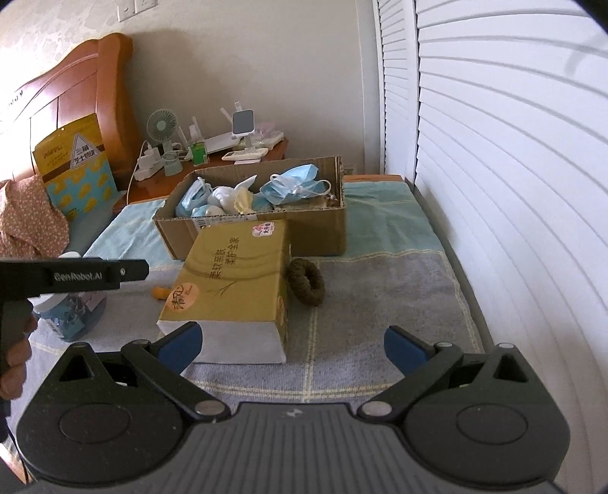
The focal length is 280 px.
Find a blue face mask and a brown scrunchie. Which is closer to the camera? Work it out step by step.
Blue face mask: at (296, 184), depth ≈ 30.9 cm
Brown scrunchie: at (304, 278), depth ≈ 25.3 cm
Comparison: 25.3 < 30.9
Closer to the camera: brown scrunchie
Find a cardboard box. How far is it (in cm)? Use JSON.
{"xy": [231, 284], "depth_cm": 21.8}
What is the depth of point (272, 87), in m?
0.826
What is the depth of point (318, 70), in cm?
77.6
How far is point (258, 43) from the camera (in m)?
0.725
